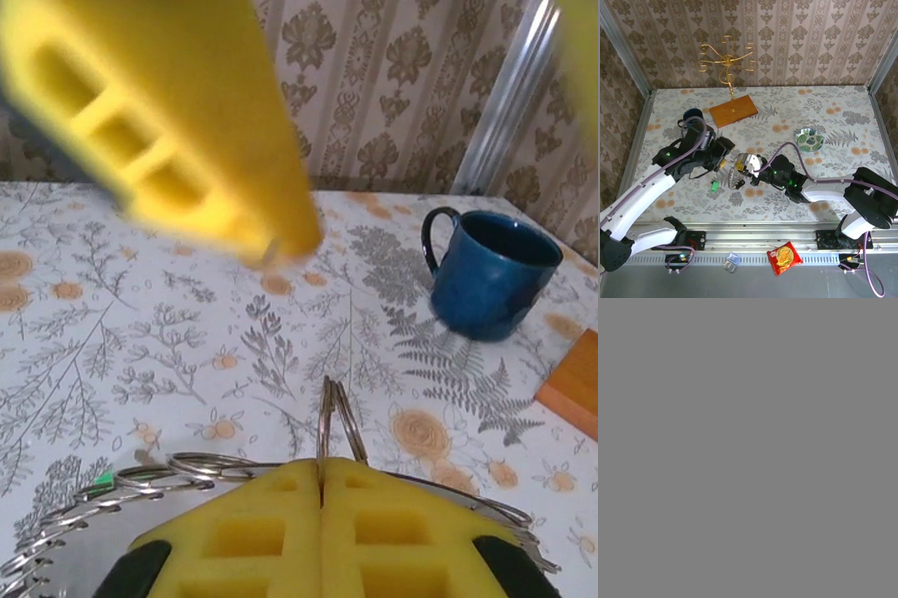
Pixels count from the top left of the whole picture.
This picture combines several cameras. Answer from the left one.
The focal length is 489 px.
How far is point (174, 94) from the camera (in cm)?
7.4
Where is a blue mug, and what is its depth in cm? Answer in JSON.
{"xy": [491, 267], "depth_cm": 37.7}
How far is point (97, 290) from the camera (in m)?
0.37
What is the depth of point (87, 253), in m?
0.40
